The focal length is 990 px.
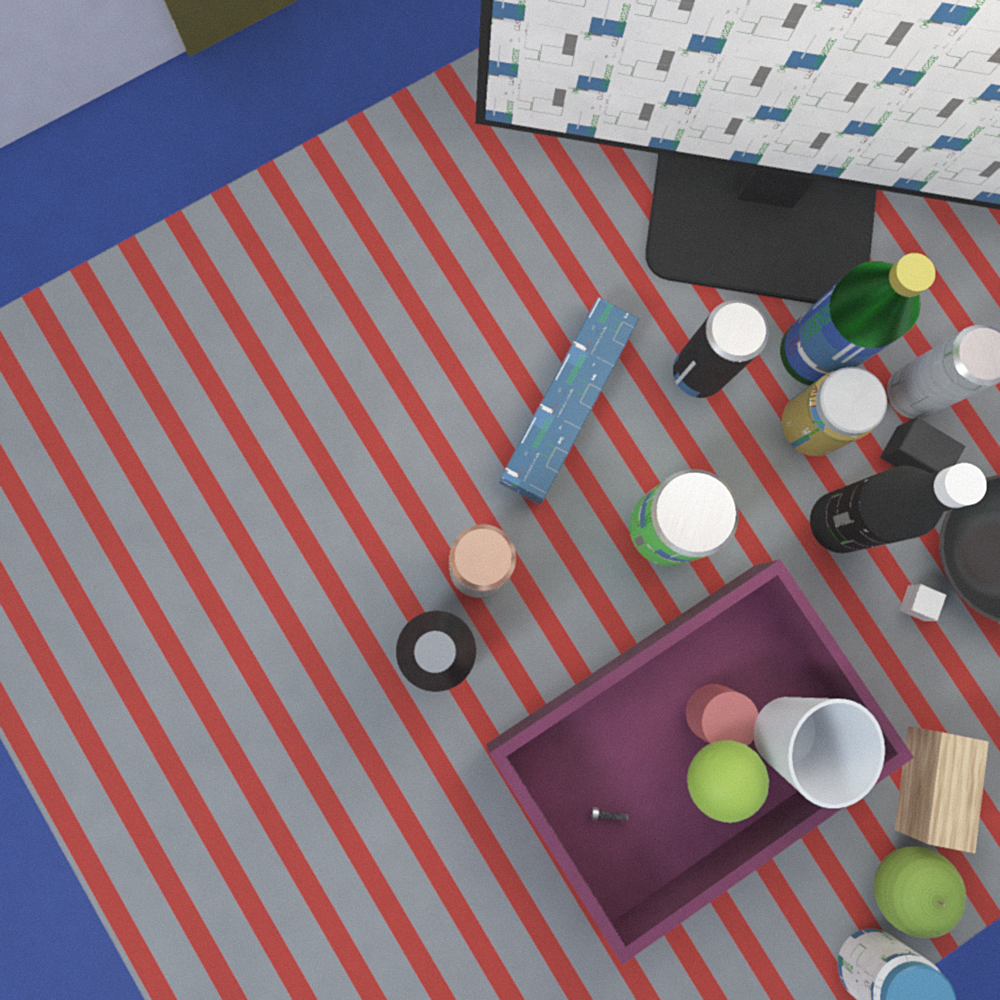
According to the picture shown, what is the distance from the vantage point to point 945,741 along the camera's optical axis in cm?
85.2

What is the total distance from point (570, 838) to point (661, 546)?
27.8 cm

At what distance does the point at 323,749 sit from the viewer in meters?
0.887

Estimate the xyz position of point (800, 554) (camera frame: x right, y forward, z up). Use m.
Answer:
(0.284, 0.934, -0.052)

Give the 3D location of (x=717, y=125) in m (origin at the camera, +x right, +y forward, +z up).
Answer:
(0.182, 0.828, 0.314)

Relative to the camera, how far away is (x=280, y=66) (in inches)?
67.09

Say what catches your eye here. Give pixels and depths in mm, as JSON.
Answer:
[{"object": "cup", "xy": [822, 747], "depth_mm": 852}, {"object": "can", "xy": [720, 348], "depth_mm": 819}]

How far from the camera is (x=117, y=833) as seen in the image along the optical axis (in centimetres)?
86.9

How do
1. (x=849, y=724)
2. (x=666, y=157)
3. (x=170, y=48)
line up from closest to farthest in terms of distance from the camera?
(x=849, y=724)
(x=666, y=157)
(x=170, y=48)

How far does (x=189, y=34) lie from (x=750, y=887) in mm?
1543

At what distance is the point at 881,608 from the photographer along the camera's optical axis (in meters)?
0.931

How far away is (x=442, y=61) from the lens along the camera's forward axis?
1720 mm

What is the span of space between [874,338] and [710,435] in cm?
18.6

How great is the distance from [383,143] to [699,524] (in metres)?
0.488

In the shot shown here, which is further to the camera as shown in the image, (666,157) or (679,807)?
(666,157)

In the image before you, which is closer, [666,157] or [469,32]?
[666,157]

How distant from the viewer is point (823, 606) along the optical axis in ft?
3.045

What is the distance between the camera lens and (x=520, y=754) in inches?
35.14
